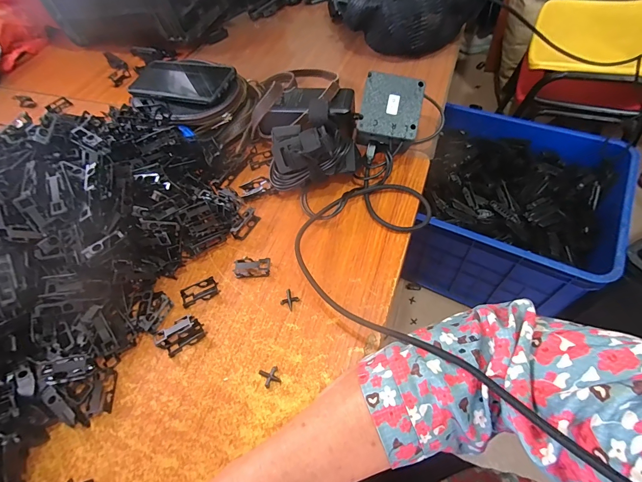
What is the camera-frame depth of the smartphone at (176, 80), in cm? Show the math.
Opposite edges: (138, 74), (229, 87)
True size parallel to the image plane ~ 13.5 cm
Size in pixels = sqrt((229 - 138)**2 + (87 - 74)**2) = 92 px
Focal length ~ 330 px
Depth = focal length * true size / size in pixels = 330 * 13.5 / 92 = 48.4 cm
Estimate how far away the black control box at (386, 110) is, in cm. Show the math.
Opposite edges: (393, 74), (379, 148)
True size parallel to the image plane ~ 9.2 cm
Size in pixels = sqrt((393 - 379)**2 + (148 - 74)**2) = 75 px
Depth = focal length * true size / size in pixels = 330 * 9.2 / 75 = 40.5 cm
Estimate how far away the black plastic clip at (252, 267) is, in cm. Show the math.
Opposite edges: (234, 268), (270, 266)
True size parallel to the image plane ~ 4.0 cm
Size in pixels = sqrt((270 - 234)**2 + (268 - 266)**2) = 36 px
Depth = focal length * true size / size in pixels = 330 * 4.0 / 36 = 36.7 cm
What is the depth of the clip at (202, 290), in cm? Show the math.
Opposite edges: (182, 299), (217, 284)
True size parallel to the image plane ~ 4.2 cm
Size in pixels = sqrt((217 - 182)**2 + (299 - 284)**2) = 38 px
Depth = focal length * true size / size in pixels = 330 * 4.2 / 38 = 36.5 cm
